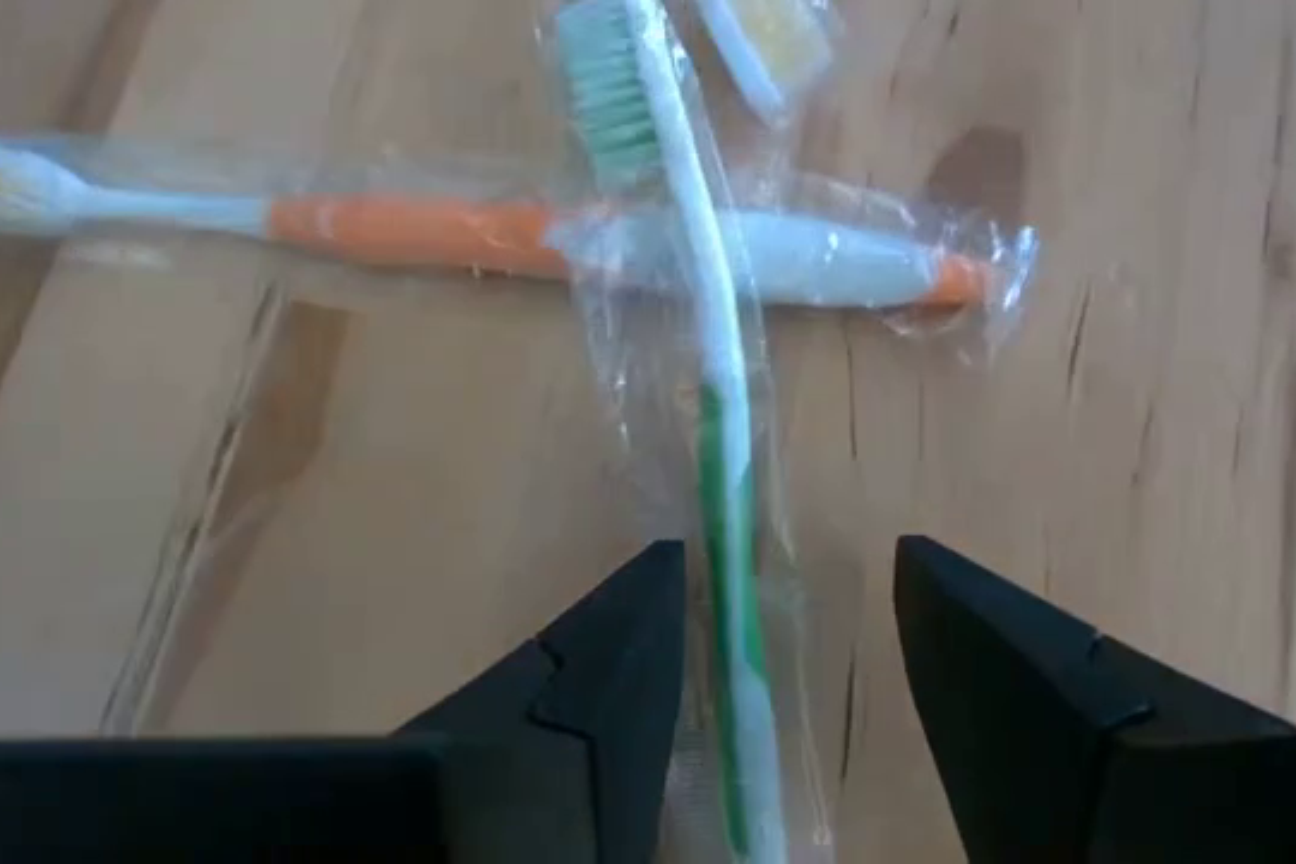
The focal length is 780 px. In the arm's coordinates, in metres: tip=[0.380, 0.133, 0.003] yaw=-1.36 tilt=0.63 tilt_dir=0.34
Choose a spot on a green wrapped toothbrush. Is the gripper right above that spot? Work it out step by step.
Green wrapped toothbrush: at (711, 457)
Spot straight below the gripper: (804, 568)
Offset right in the picture ≈ -0.012 m
Offset up in the picture ≈ 0.014 m
Picture right, in the arm's axes = (cos(yaw), sin(yaw)) = (cos(-1.36), sin(-1.36)) = (0.209, -0.978)
Picture up, in the arm's axes = (-sin(yaw), cos(yaw)) = (0.978, 0.209)
Move = offset right · picture right + offset up · picture up = -0.012 · (0.209, -0.978) + 0.014 · (0.978, 0.209) = (0.011, 0.015) m
Target = tip + move = (0.380, 0.133) + (0.011, 0.015) = (0.391, 0.148) m
Length of the move = √(0.011² + 0.015²) = 0.019 m
Lined up (within 0.02 m)? 0.019 < 0.02, so yes
